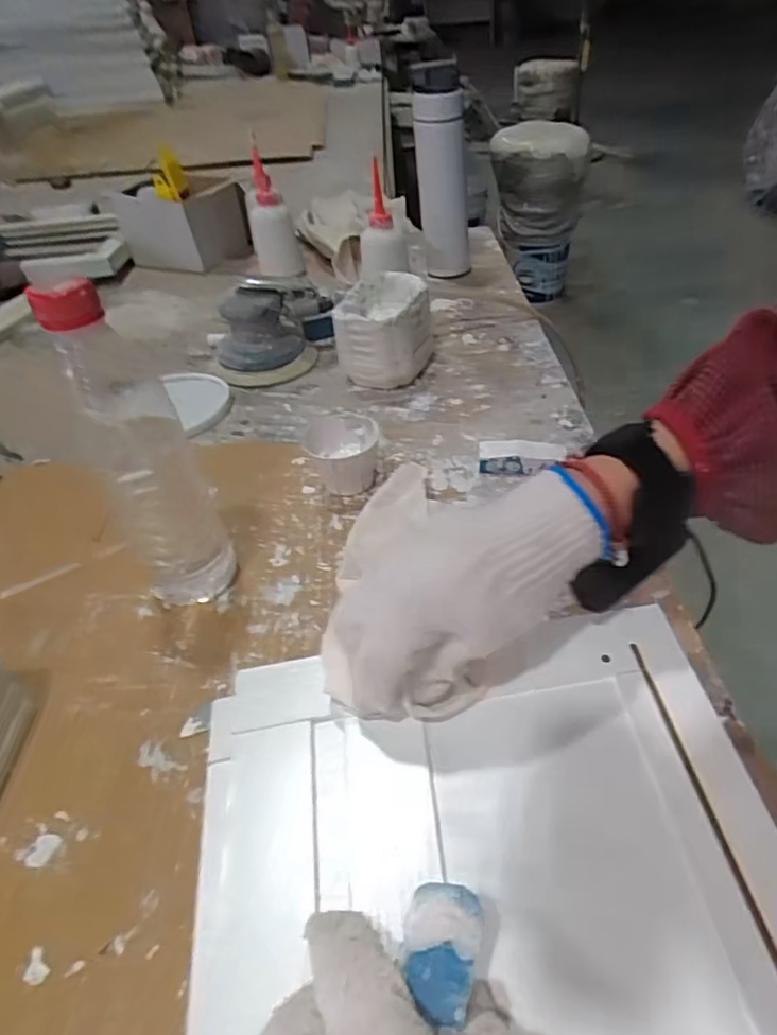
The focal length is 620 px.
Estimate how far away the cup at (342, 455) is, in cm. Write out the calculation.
Opposite edges: (342, 413), (342, 496)
True size ≈ 7.3 cm
Size in pixels = 496 − 413 = 83 px
Depth = focal length × true size / size in pixels = 620 × 7.3 / 83 = 54.5 cm
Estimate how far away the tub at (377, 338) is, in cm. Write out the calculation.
Opposite edges: (384, 273), (384, 390)
True size ≈ 12.8 cm
Size in pixels = 390 − 273 = 117 px
Depth = focal length × true size / size in pixels = 620 × 12.8 / 117 = 67.8 cm
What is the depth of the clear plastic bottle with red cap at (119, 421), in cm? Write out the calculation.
Opposite edges: (65, 279), (203, 602)
True size ≈ 21.8 cm
Size in pixels = √((203 − 65)² + (602 − 279)²) = 351 px
Depth = focal length × true size / size in pixels = 620 × 21.8 / 351 = 38.5 cm
